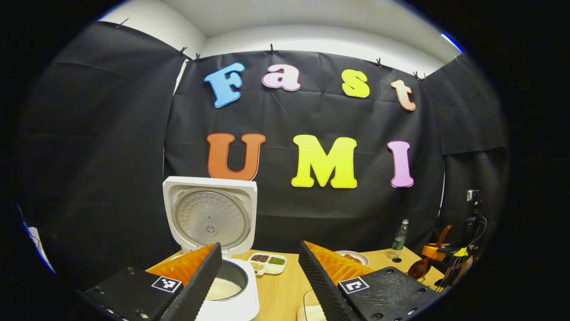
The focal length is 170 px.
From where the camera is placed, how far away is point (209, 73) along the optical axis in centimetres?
82.6

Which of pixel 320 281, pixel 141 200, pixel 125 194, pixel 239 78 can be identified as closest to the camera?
pixel 320 281

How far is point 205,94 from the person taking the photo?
0.818 m

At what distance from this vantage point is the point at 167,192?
29.5cm

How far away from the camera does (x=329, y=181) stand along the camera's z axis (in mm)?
766

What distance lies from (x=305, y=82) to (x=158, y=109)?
0.813m

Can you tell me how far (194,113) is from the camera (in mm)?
793

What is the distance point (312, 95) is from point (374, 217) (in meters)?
0.785

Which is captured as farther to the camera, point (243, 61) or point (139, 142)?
point (243, 61)

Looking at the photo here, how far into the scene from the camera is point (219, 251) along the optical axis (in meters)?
0.125

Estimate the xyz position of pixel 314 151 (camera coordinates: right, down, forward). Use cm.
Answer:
(14.1, -5.2, 78.5)

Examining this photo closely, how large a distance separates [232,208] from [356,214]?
2.111ft

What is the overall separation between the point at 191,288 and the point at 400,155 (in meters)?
0.964

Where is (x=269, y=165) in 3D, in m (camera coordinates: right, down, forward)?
(-0.074, 0.025, 0.778)

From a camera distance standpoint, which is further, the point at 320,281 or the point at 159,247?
the point at 159,247

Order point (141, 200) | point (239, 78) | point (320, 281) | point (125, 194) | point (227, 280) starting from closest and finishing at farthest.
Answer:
point (320, 281)
point (227, 280)
point (125, 194)
point (141, 200)
point (239, 78)

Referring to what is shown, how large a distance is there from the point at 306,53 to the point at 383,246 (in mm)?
1370

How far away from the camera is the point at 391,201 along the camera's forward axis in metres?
0.730

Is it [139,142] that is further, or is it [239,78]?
[239,78]

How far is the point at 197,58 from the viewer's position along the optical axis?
82.9 cm

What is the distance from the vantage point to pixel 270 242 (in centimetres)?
72.8

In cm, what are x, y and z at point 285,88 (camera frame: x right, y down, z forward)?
(1.3, -43.3, 81.3)

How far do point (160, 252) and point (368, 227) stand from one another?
1.155 meters
